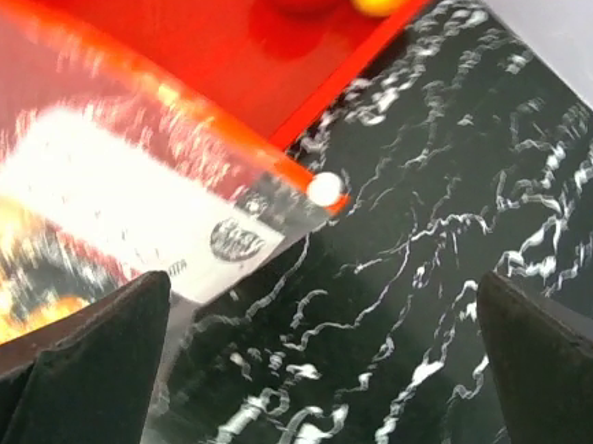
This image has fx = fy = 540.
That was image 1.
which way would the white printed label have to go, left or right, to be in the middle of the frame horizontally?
right
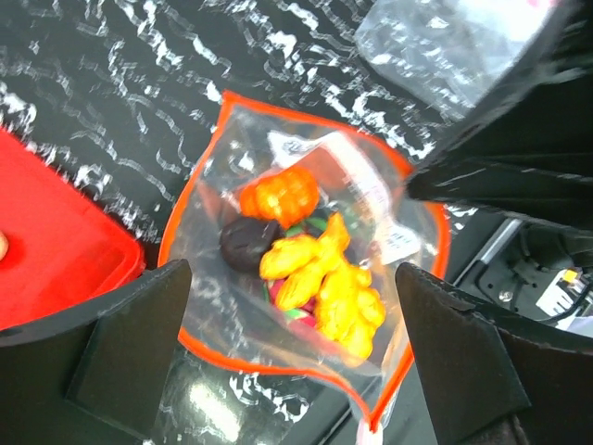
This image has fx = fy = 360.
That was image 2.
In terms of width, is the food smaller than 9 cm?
Yes
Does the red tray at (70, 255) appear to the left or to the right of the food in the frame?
left
